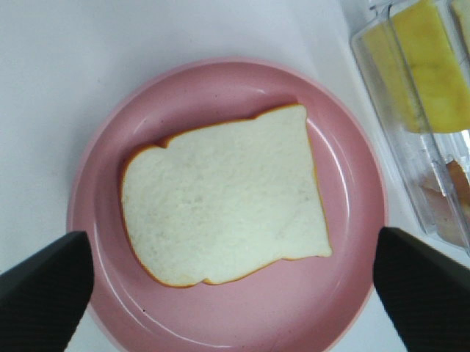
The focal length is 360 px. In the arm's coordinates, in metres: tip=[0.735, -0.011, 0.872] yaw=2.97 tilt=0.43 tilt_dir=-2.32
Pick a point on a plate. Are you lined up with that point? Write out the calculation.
Plate: pixel (296, 306)
Where the gripper would land: (187, 210)
Error right in the picture ≈ 0.085 m
Error up in the picture ≈ -0.076 m
Picture right, in the arm's axes = (cos(yaw), sin(yaw)) = (cos(2.97), sin(2.97)) = (-0.985, 0.171)
Picture up, in the arm's axes = (-sin(yaw), cos(yaw)) = (-0.171, -0.985)
Move = error right × picture right + error up × picture up = 0.085 × (-0.985, 0.171) + (-0.076) × (-0.171, -0.985) = (-0.071, 0.089) m
Target = tip + move = (0.735, -0.011) + (-0.071, 0.089) = (0.664, 0.078) m
Length of the move = √((-0.071)² + 0.089²) = 0.114 m
Lined up (within 0.02 m)? 0.114 ≥ 0.02, so no
